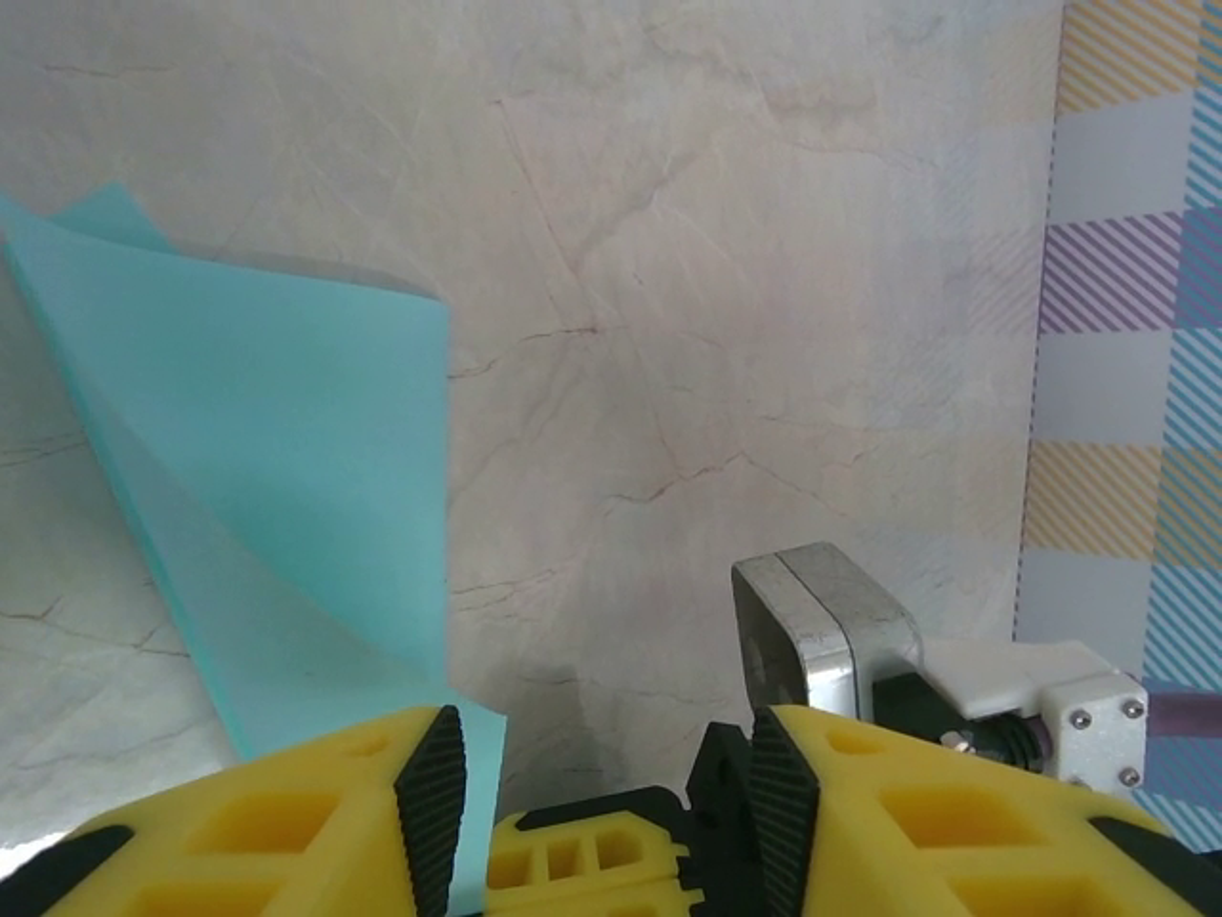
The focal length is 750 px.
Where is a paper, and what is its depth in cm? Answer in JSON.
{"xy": [260, 409], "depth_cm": 13.3}
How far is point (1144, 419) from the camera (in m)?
0.554
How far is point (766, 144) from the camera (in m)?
0.251
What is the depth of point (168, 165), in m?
0.119
